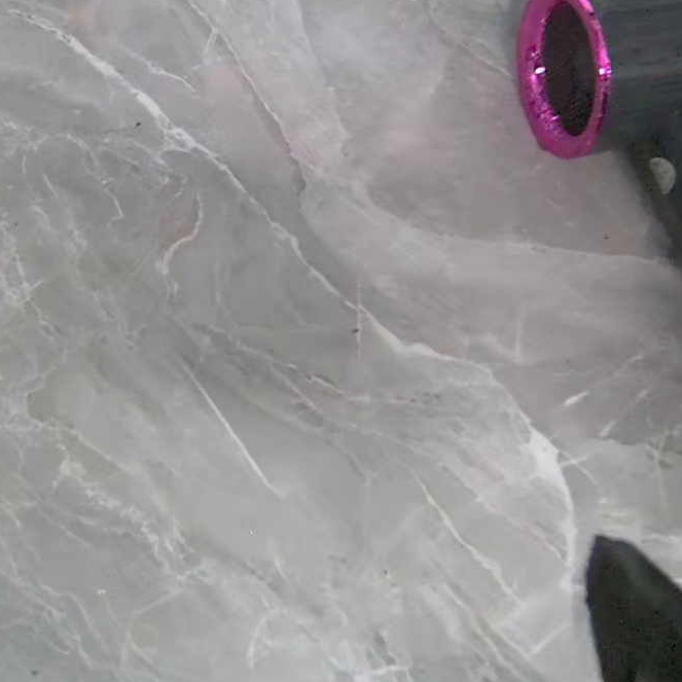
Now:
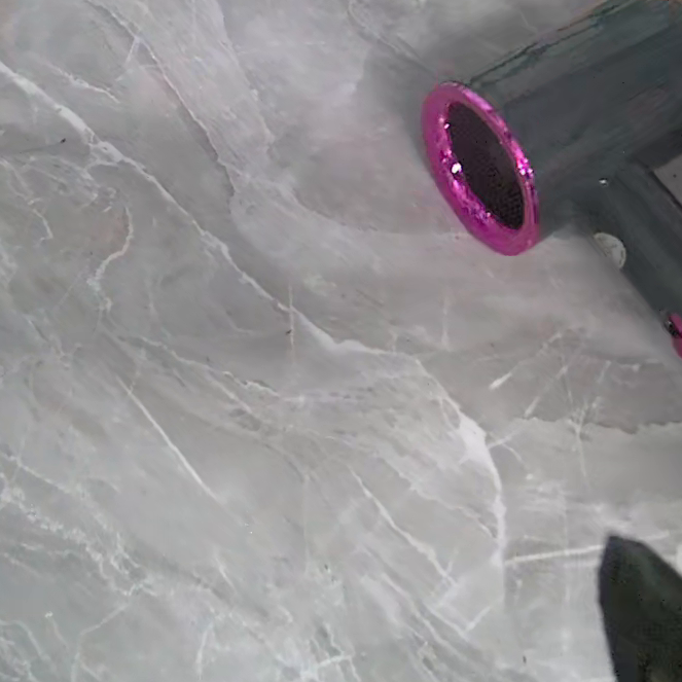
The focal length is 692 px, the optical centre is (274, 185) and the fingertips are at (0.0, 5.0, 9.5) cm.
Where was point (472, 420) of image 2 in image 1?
[544, 436]
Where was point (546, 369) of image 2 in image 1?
[625, 391]
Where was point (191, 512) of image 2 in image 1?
[249, 503]
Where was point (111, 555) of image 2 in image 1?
[166, 538]
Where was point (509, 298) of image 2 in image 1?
[588, 314]
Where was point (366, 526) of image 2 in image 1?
[429, 534]
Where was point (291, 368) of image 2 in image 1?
[357, 367]
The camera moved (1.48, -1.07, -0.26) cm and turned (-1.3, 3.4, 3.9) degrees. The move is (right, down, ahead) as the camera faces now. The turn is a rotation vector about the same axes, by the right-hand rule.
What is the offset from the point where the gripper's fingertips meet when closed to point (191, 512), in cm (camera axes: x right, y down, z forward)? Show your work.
Same point in image 1: (249, 503)
Lens distortion: small
With the camera's turn undone = (249, 503) rotated by (1.3, -3.4, -3.9) degrees = (229, 487)
Shift in x = 229 - 191 = 38 px
Pixels from centre = 229 - 274 = -45 px
Depth = (focal length · move right - pixels from centre · move ahead) / shift = (692 · 1.48 - (-45) · (-0.26)) / 38 = (1024.16 - 11.7) / 38 = 1012.46 / 38 = 26.6 cm
Right of the camera ≈ -3.2 cm
Down from the camera ≈ 11.8 cm
Offset = (right, down, depth) - fingertips = (-3.2, 11.8, 26.6) - (0.0, 5.0, 9.5) = (-3.2, 6.8, 17.1) cm
Would the fingertips close on that exact spot? no
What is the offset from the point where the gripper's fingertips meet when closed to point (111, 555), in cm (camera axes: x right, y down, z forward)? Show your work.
Same point in image 1: (166, 538)
Lens distortion: small
With the camera's turn undone = (166, 538) rotated by (1.3, -3.4, -3.9) degrees = (149, 530)
Shift in x = 149 - 111 = 38 px
Pixels from centre = 149 - 274 = -125 px
Depth = (focal length · move right - pixels from centre · move ahead) / shift = (692 · 1.48 - (-125) · (-0.26)) / 38 = (1024.16 - 32.5) / 38 = 991.66 / 38 = 26.1 cm
Right of the camera ≈ -6.1 cm
Down from the camera ≈ 13.1 cm
Offset = (right, down, depth) - fingertips = (-6.1, 13.1, 26.1) - (0.0, 5.0, 9.5) = (-6.1, 8.1, 16.6) cm
Would the fingertips close on that exact spot? no
